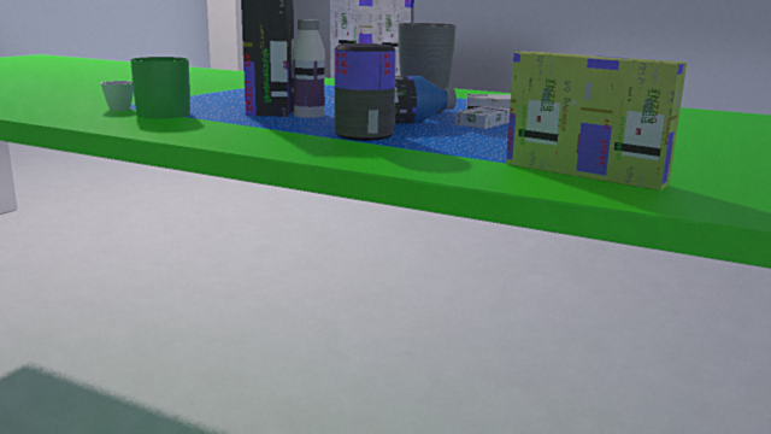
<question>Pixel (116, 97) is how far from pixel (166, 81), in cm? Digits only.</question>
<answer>11</answer>
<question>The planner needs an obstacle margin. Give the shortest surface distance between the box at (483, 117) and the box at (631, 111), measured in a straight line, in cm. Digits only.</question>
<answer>18</answer>
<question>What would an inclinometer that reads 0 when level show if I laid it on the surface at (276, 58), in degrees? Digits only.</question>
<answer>90</answer>
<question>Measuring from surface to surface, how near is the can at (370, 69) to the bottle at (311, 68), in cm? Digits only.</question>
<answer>11</answer>
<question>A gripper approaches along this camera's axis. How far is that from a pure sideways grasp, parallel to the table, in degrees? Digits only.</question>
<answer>17</answer>
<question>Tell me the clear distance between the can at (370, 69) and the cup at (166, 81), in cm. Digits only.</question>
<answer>24</answer>
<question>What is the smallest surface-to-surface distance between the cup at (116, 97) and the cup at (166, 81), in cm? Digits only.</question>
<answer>2</answer>
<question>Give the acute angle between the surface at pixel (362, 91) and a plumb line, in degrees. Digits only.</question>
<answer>0</answer>
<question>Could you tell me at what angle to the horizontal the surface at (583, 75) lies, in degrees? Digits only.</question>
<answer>90</answer>
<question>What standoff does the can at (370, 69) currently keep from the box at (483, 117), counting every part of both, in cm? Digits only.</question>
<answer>11</answer>
